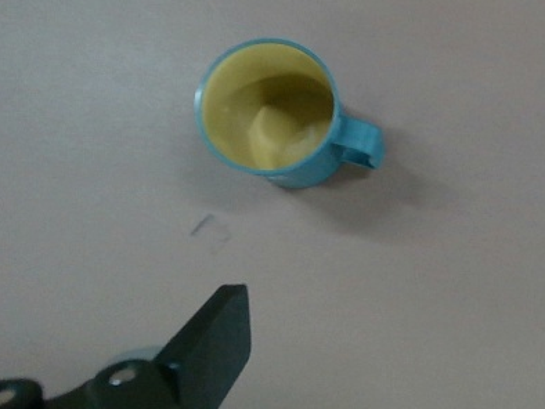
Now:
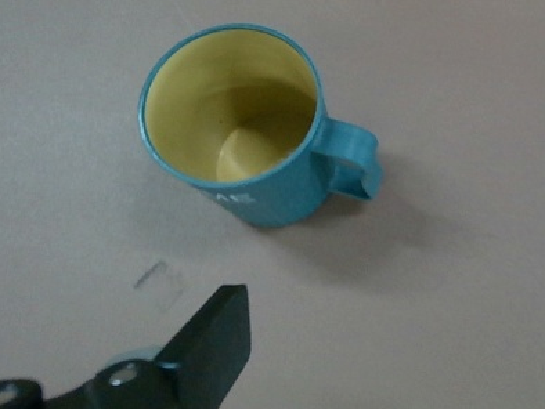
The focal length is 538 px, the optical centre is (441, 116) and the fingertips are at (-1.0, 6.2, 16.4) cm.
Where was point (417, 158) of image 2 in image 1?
[414, 131]
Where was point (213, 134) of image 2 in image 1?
[246, 115]
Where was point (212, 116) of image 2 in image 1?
[244, 101]
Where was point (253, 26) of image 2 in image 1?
[277, 40]
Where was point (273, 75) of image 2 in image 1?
[294, 69]
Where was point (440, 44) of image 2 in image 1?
[436, 29]
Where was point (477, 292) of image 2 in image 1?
[466, 242]
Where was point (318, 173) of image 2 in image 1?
[335, 153]
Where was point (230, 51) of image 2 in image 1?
[258, 58]
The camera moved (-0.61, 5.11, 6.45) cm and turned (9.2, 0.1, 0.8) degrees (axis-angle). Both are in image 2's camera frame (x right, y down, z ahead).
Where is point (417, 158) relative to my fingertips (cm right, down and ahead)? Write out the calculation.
Match in image 1: (414, 131)
Lens distortion: small
Corrected for the turn = (414, 131) rotated by (-9.2, -0.1, -0.8) degrees = (413, 219)
Parallax in y = 219 - 158 = 61 px
Pixels from centre = 219 - 116 = 103 px
Depth = (focal length × move down - pixels from centre × move ahead) / parallax = (538 × 5.11 - 103 × 6.45) / 61 = (2749.18 - 664.35) / 61 = 2084.83 / 61 = 34.2 cm
Right of the camera = (x - centre x) × depth / focal length = (417 - 441) × 34.2 / 538 = -1.5 cm
Down from the camera = (y - centre y) × depth / focal length = (158 - 116) × 34.2 / 538 = 2.7 cm
From the fingertips = (right, down, depth) - fingertips = (-1.5, 2.7, 34.2) - (-1.0, 6.2, 16.4) = (-0.5, -3.5, 17.8) cm
Is that point where the fingertips would close? no
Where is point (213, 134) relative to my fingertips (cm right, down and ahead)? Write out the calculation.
Match in image 1: (246, 115)
Lens distortion: small
Corrected for the turn = (246, 115) rotated by (-9.2, -0.1, -0.8) degrees = (243, 205)
Parallax in y = 205 - 134 = 71 px
Pixels from centre = 205 - 116 = 89 px
Depth = (focal length × move down - pixels from centre × move ahead) / parallax = (538 × 5.11 - 89 × 6.45) / 71 = (2749.18 - 574.05) / 71 = 2175.13 / 71 = 30.6 cm
Right of the camera = (x - centre x) × depth / focal length = (213 - 441) × 30.6 / 538 = -13.0 cm
Down from the camera = (y - centre y) × depth / focal length = (134 - 116) × 30.6 / 538 = 1.0 cm
From the fingertips = (right, down, depth) - fingertips = (-13.0, 1.0, 30.6) - (-1.0, 6.2, 16.4) = (-12.0, -5.2, 14.2) cm
Is that point where the fingertips would close? no
